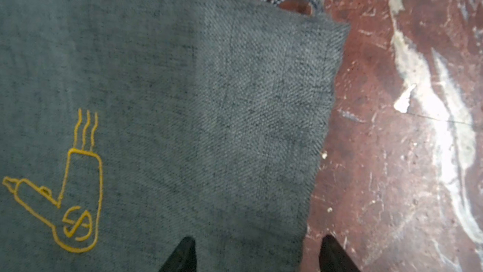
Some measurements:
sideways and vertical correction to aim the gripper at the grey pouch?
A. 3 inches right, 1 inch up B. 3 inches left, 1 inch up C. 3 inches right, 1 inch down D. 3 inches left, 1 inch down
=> B.
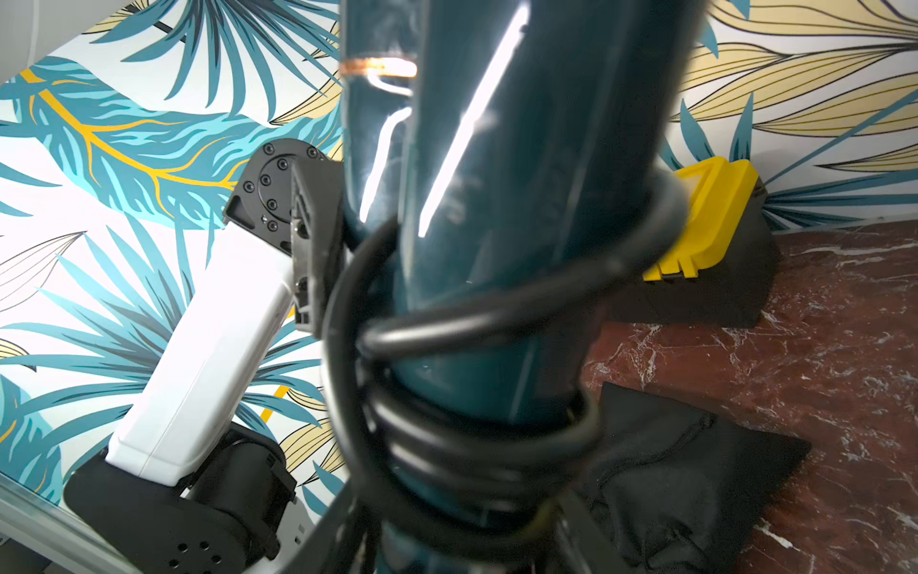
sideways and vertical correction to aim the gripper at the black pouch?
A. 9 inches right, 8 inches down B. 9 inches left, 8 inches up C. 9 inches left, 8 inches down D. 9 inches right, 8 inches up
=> A.
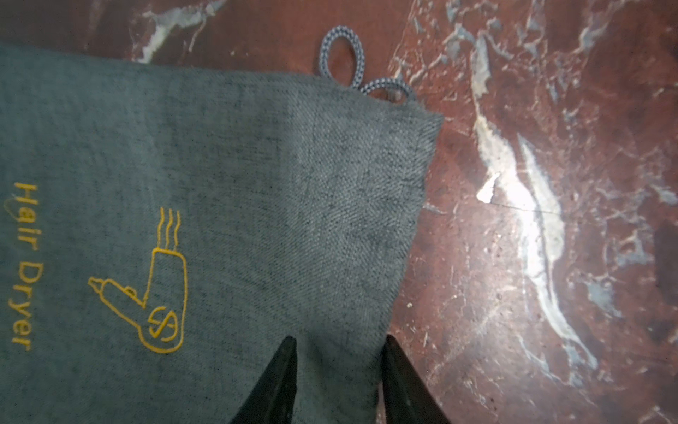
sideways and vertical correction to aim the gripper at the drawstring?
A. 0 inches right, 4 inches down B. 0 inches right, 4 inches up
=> B.
